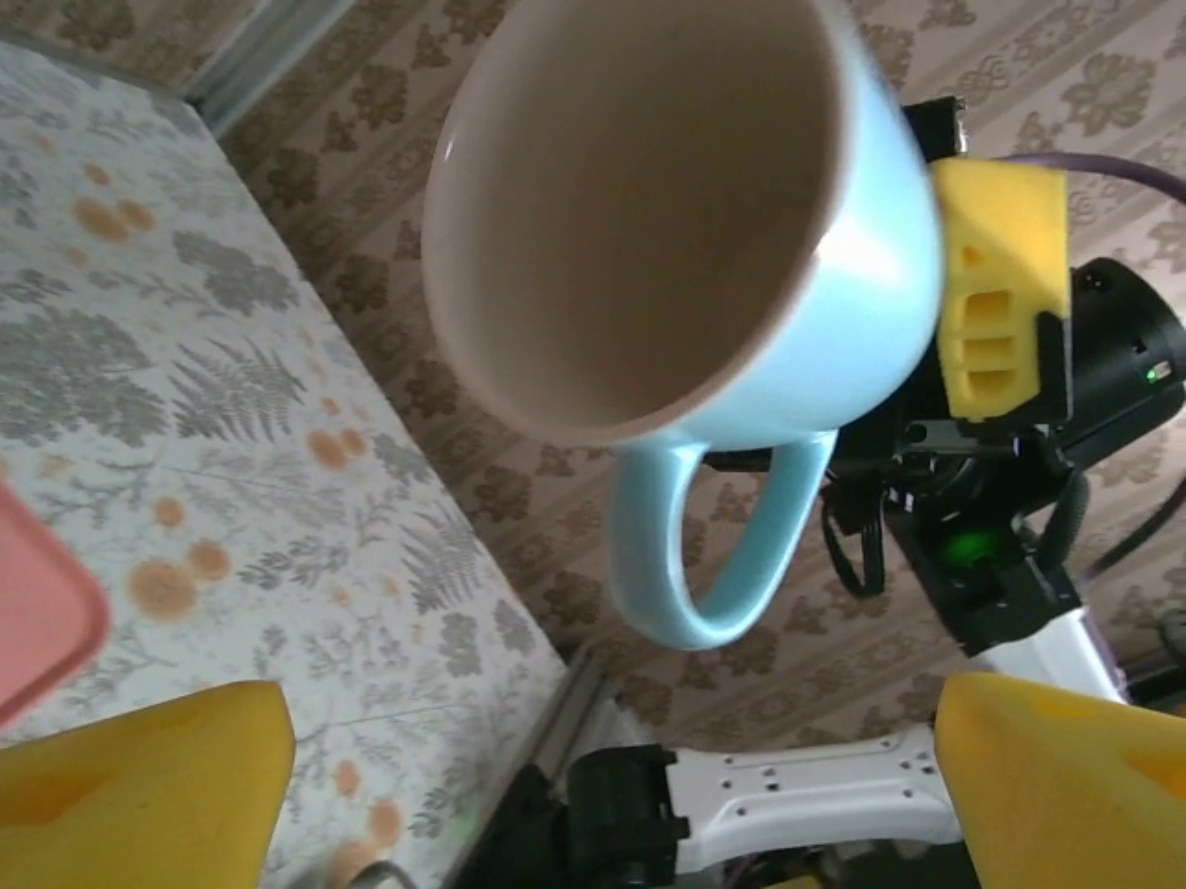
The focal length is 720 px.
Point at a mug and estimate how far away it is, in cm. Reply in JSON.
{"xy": [686, 236], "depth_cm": 16.8}
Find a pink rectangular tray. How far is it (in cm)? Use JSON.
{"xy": [56, 619], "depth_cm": 35.7}
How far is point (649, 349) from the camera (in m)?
0.163
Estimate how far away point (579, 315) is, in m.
0.156
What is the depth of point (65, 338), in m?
0.457
